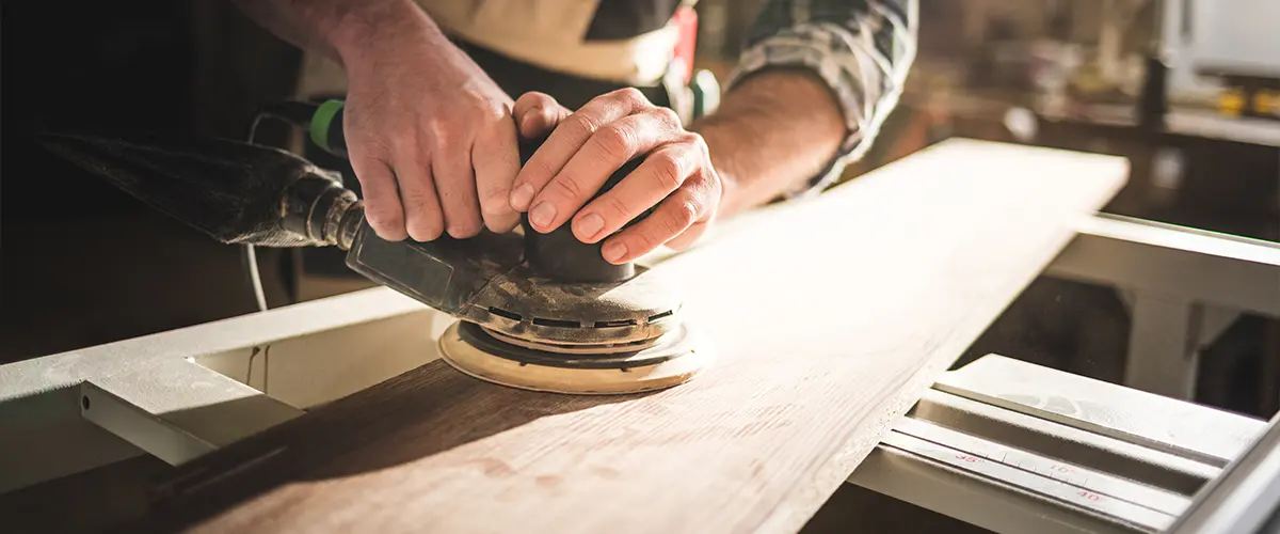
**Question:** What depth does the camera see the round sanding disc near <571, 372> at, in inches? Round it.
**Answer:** 33 in

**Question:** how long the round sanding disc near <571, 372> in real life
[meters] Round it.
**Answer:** 0.15 m

